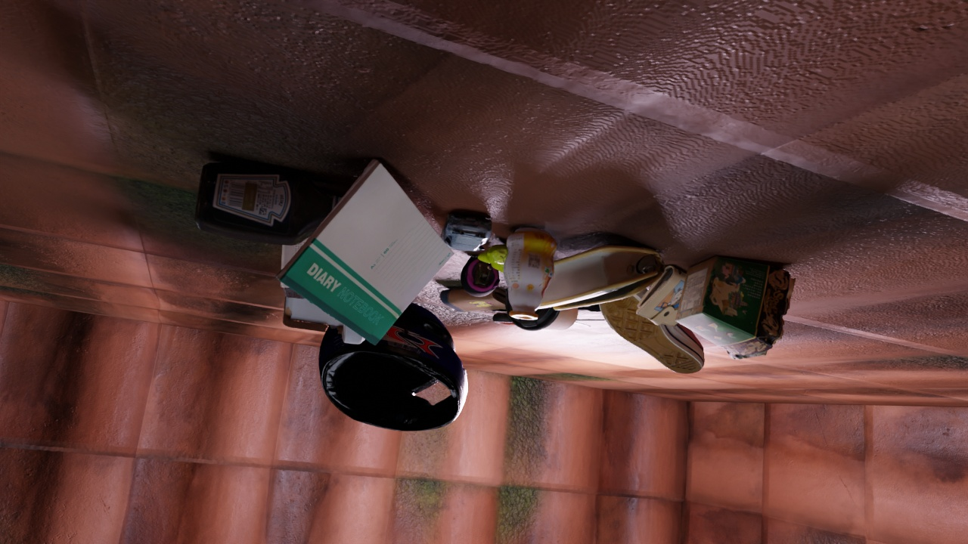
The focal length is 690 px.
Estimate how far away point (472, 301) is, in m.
1.26
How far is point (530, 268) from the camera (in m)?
0.82
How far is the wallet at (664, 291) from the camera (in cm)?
99.2
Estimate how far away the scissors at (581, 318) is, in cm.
127.1
